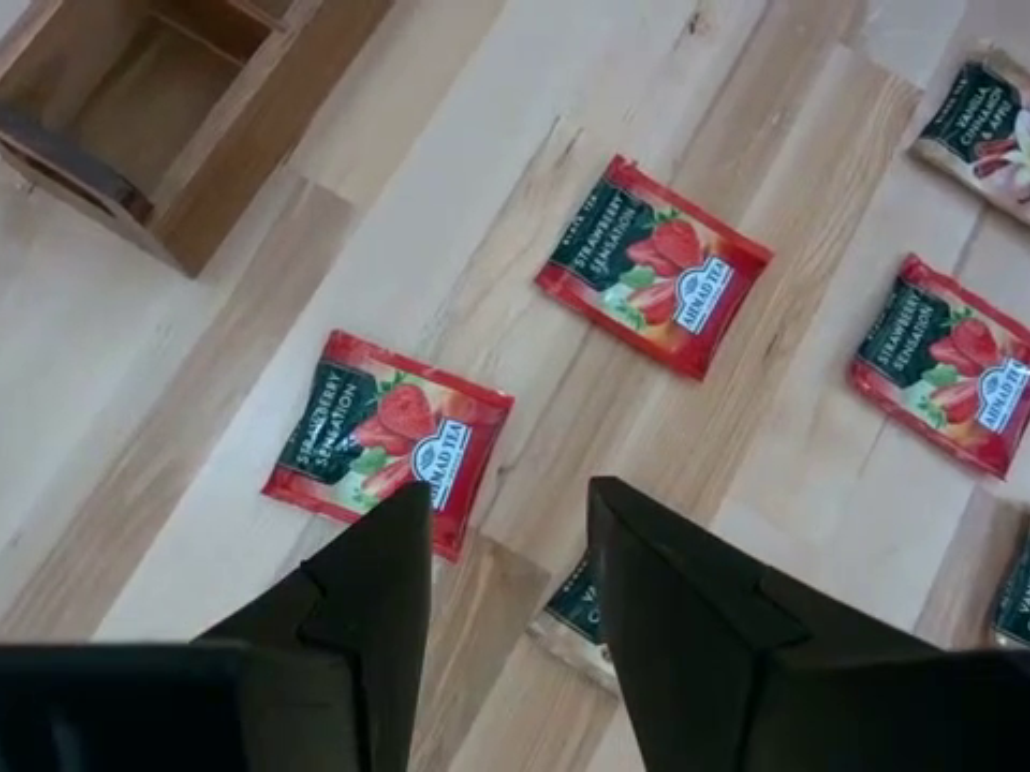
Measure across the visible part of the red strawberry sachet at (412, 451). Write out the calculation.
Physical span ≈ 6.9 cm
Opposite edges: (306, 414), (482, 476)
Span in the image = sqrt((482 - 306)^2 + (476 - 414)^2) = 187 px
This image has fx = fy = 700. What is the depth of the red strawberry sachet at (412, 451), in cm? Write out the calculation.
Depth = focal length * physical span / span in the image = 700 * 6.9 / 187 = 25.8 cm
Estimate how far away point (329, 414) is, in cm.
25.5
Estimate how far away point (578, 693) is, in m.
0.25
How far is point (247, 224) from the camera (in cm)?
26.9
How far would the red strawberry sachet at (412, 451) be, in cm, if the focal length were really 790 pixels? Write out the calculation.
Depth = focal length * physical span / span in the image = 790 * 6.9 / 187 = 29.1 cm
